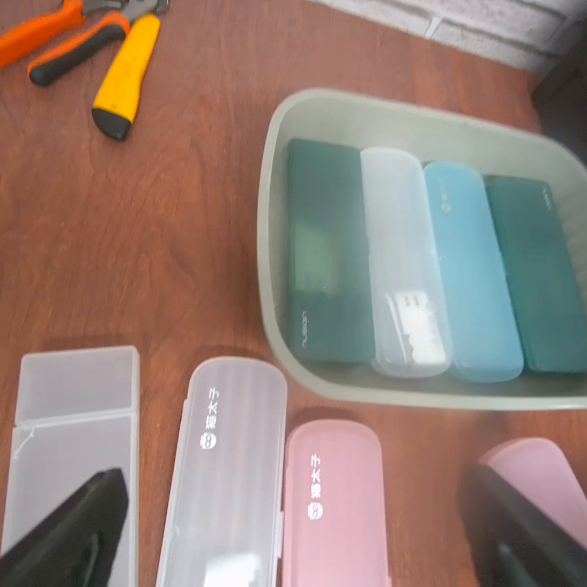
[INFO] straight-line distance the storage box @ (322, 115) to the dark green case @ (558, 348): 300 millimeters
[INFO] sensor-to-light-blue case @ (483, 327) distance: 333 millimeters
[INFO] distance from camera to the storage box @ (322, 115): 345 millimeters
